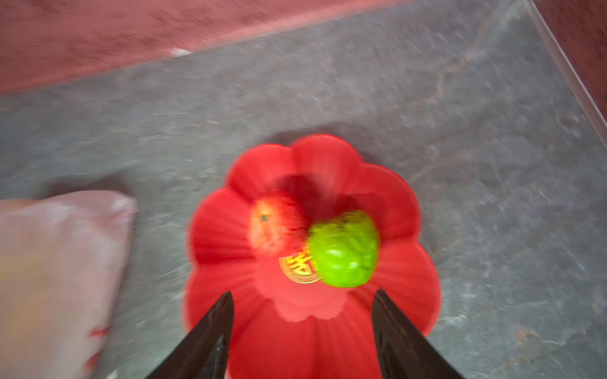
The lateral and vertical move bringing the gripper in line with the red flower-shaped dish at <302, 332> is 0.5 centimetres right and 15.0 centimetres down.
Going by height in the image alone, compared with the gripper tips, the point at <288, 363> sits lower.
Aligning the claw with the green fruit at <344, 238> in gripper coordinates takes 4.3 centimetres right and 4.1 centimetres down.
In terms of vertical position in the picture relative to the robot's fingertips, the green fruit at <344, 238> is further up.
